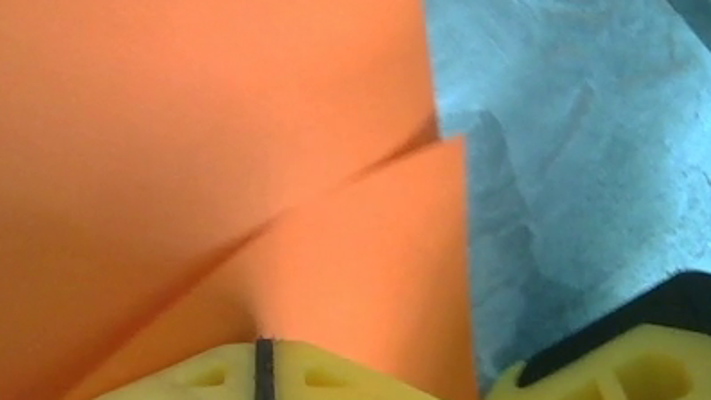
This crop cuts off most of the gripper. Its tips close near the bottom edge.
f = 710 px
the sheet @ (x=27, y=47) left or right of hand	Left.
